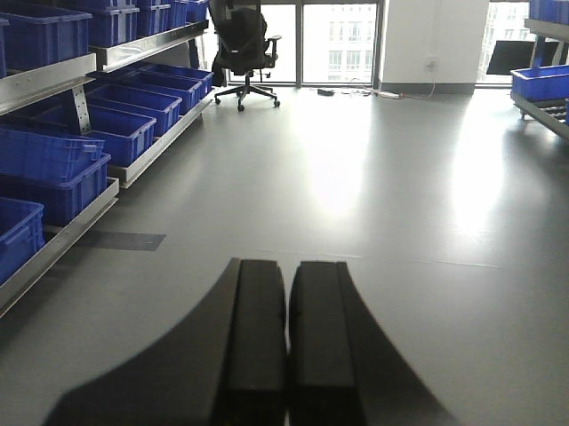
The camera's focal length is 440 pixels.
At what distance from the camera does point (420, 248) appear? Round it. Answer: 1.8 m
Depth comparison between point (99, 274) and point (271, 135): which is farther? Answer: point (271, 135)
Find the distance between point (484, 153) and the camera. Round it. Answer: 2.8 m
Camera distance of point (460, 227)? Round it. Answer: 2.0 m
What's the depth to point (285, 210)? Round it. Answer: 2.1 m
